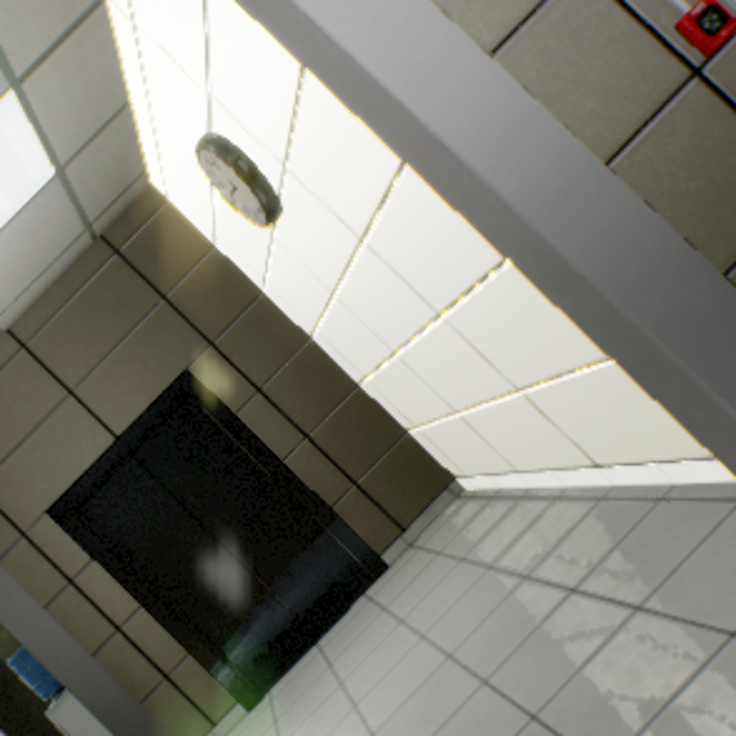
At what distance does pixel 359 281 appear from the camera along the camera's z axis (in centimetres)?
435

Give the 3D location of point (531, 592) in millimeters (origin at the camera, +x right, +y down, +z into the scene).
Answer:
(682, 983, 3563)

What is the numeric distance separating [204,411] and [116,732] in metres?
2.47

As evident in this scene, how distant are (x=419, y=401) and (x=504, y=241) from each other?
2478 millimetres

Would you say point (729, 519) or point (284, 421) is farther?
point (284, 421)

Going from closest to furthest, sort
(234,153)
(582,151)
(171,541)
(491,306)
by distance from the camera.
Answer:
(582,151)
(491,306)
(234,153)
(171,541)

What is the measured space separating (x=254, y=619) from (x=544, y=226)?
13.5 ft

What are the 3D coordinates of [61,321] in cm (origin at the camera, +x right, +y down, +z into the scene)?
(-232, -35, 580)

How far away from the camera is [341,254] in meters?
4.22

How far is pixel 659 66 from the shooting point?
9.43 feet

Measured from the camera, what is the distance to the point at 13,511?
551 cm

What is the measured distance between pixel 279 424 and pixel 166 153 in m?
2.06

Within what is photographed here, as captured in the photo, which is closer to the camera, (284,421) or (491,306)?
(491,306)

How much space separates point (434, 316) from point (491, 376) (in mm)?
399

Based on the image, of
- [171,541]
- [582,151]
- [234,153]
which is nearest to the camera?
[582,151]

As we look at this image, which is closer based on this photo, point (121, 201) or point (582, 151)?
point (582, 151)

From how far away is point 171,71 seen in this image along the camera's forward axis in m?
3.99

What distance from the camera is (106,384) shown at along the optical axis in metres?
5.78

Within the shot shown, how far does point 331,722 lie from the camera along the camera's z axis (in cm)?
407

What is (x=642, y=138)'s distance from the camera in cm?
282

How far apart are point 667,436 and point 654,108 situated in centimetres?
114

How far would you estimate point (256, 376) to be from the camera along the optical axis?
5.99 metres

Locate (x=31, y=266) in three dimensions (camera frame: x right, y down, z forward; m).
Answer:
(-2.32, -0.70, 5.28)
